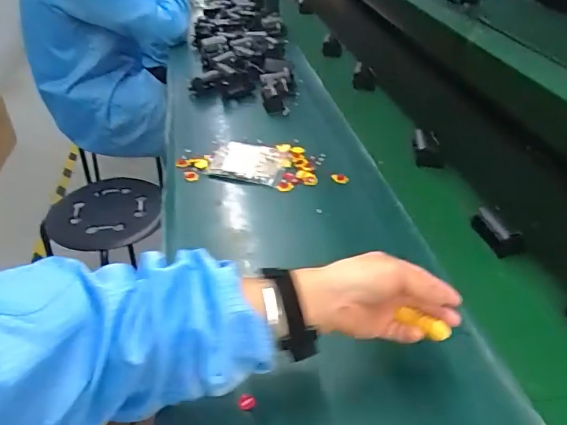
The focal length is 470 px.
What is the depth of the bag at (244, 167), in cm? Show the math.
Edge pixels: (210, 155), (284, 169)
Actual size ≈ 13.1 cm
Apparent size = √((284 − 210)² + (169 − 155)²) = 75 px
Distance from the camera = focal length × actual size / apparent size = 470 × 13.1 / 75 = 82.1 cm
